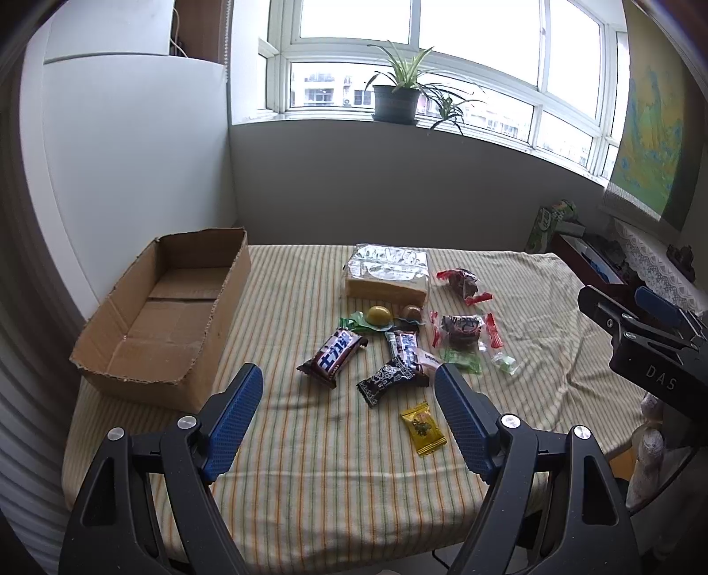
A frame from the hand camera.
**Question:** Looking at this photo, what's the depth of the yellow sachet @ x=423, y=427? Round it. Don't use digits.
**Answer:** Eight inches

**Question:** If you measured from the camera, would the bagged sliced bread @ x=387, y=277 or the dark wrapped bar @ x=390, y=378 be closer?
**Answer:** The dark wrapped bar

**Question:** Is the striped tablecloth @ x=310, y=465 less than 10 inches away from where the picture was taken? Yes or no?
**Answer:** Yes

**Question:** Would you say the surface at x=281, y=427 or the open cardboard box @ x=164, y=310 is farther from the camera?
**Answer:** The open cardboard box @ x=164, y=310

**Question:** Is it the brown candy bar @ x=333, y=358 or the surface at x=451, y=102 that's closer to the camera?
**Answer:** The brown candy bar @ x=333, y=358

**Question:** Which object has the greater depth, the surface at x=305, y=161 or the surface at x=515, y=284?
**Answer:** The surface at x=305, y=161

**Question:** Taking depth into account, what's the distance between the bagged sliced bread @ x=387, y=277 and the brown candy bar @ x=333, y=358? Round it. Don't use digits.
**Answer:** Five inches

